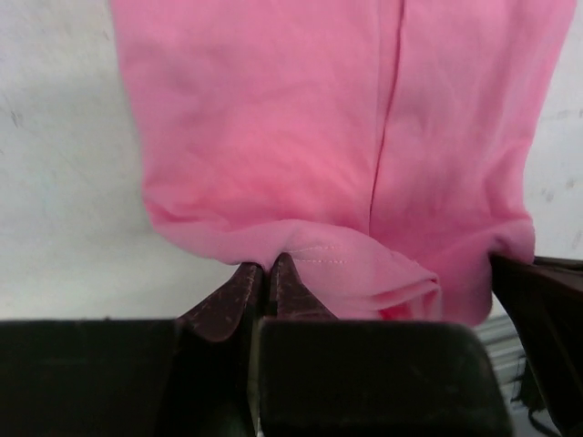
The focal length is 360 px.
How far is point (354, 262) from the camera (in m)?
0.183
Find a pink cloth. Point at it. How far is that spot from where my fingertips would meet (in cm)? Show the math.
Where the fingertips would meet: at (271, 262), depth ≈ 14.9 cm
Pink cloth: at (349, 136), depth ≈ 19.2 cm
Forward = object depth - fingertip depth = 19.2 - 14.9 = 4.3 cm
Right of the fingertips ≈ 4.0 cm
Down from the fingertips ≈ -6.3 cm
Straight-line distance = √(forward² + right² + down²) = √(4.3² + 4.0² + (-6.3)²) = 8.6 cm
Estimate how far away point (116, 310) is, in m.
0.217
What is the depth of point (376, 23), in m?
0.172
